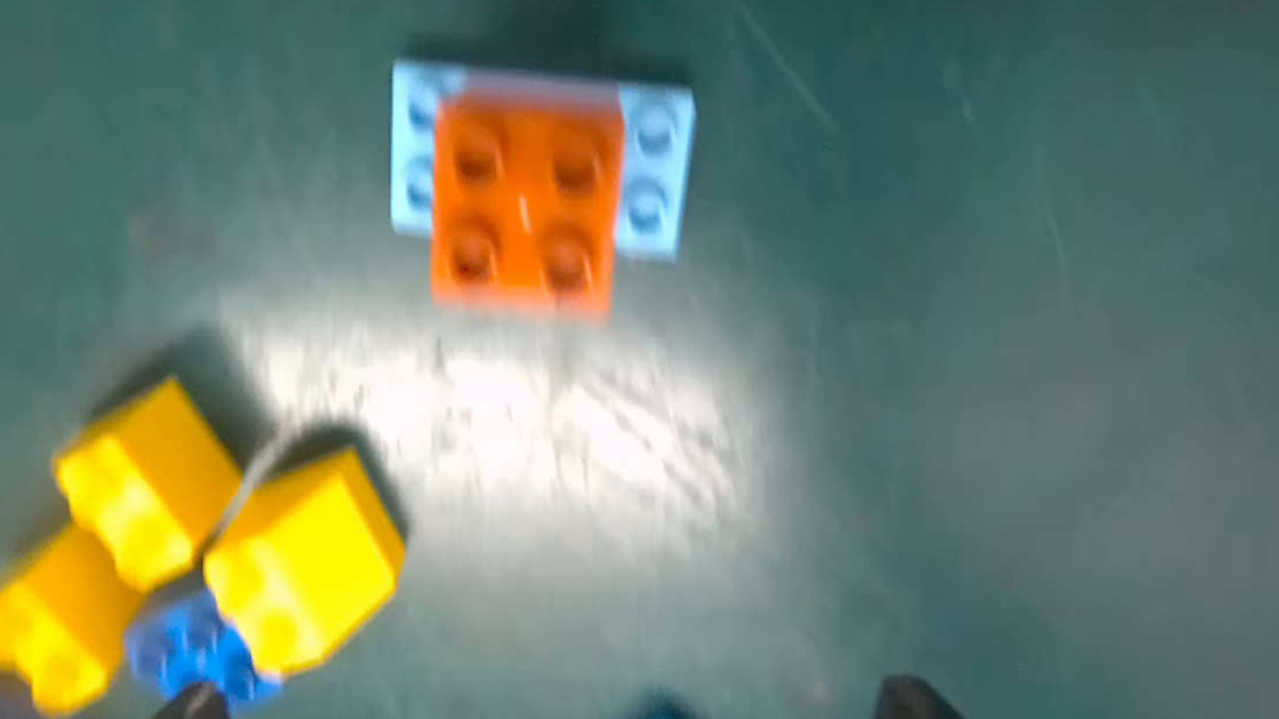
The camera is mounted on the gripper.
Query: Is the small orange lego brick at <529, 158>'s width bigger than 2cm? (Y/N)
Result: Y
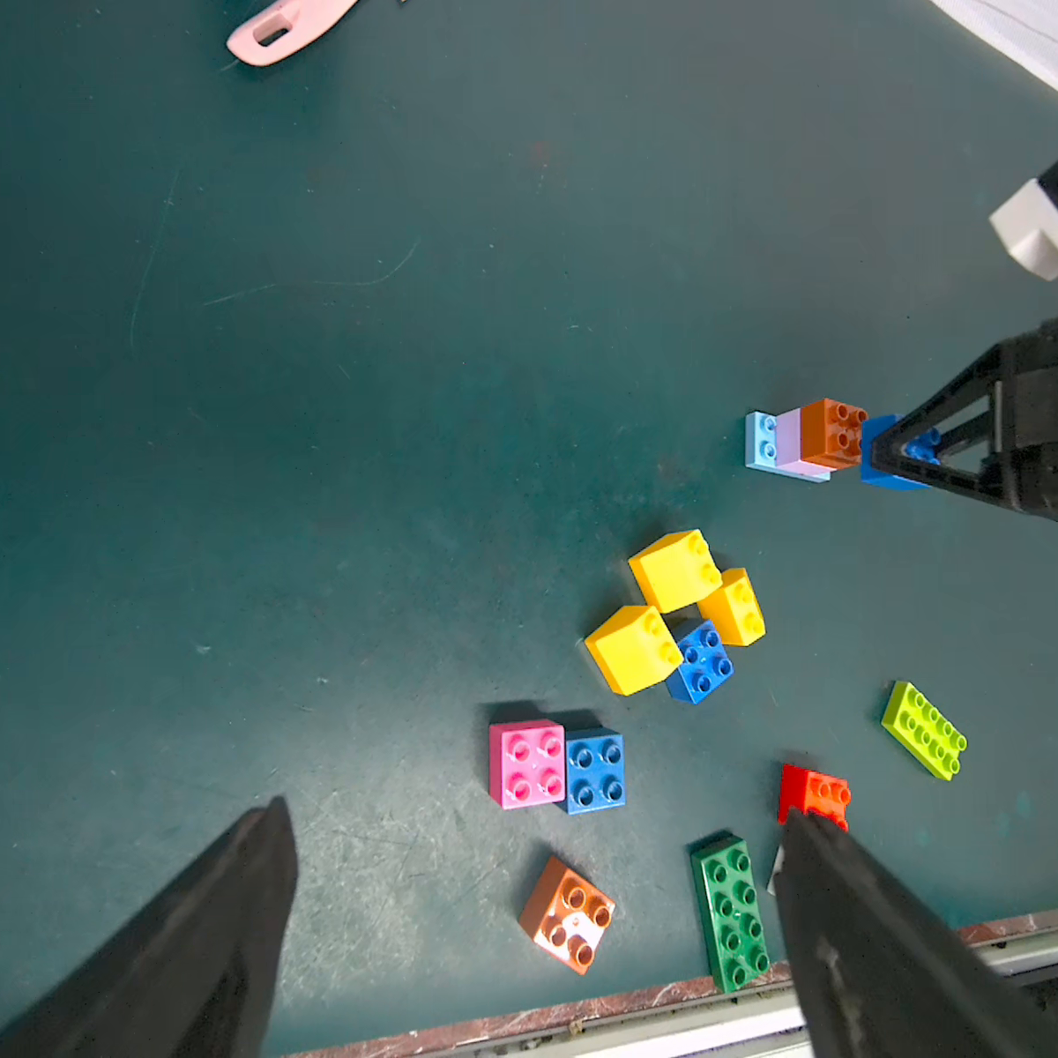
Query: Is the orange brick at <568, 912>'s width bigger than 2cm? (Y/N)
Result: Y
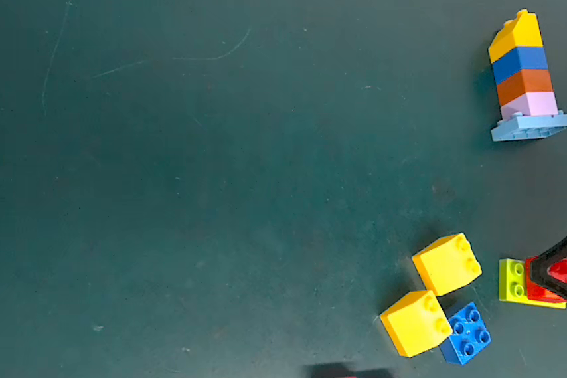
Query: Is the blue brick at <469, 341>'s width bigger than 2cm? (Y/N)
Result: Y
